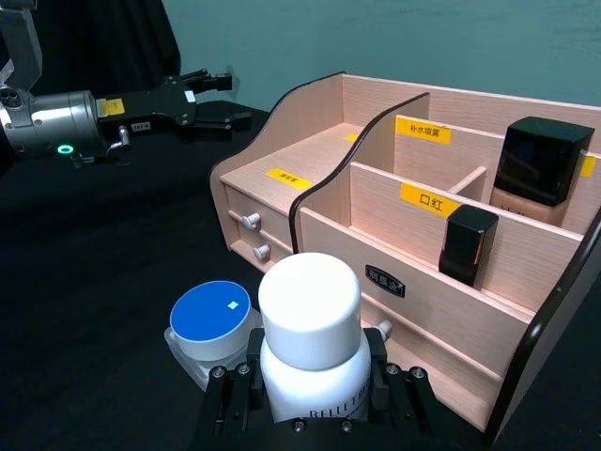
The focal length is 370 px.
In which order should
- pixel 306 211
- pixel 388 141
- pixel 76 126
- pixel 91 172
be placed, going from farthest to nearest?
1. pixel 91 172
2. pixel 76 126
3. pixel 388 141
4. pixel 306 211

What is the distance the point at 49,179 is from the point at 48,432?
18.37 inches

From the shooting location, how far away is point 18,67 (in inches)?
11.70

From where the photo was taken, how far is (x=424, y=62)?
47.5 centimetres

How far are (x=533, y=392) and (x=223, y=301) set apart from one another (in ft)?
0.684

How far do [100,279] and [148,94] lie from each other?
197 millimetres

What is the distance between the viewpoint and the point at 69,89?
85.9cm

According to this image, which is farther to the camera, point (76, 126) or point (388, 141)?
point (76, 126)

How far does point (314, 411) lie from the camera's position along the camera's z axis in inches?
4.91

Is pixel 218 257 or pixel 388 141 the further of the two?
pixel 218 257

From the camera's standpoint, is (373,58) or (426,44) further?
(373,58)

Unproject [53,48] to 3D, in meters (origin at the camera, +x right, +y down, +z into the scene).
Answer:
(-0.544, -0.394, 0.813)

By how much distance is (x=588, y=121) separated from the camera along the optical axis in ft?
0.832

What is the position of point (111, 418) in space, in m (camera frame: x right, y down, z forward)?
(-0.127, 0.131, 0.249)

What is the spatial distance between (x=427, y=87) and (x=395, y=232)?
145mm

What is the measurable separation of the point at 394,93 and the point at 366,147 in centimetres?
9.8

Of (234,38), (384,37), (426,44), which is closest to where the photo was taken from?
(426,44)

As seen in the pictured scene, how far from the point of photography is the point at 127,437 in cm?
23.7

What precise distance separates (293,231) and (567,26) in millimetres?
337

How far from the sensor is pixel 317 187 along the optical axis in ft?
0.920

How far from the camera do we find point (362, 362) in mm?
130

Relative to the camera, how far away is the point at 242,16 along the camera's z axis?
703 millimetres

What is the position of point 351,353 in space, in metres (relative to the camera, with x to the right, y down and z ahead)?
(0.018, 0.043, 0.125)
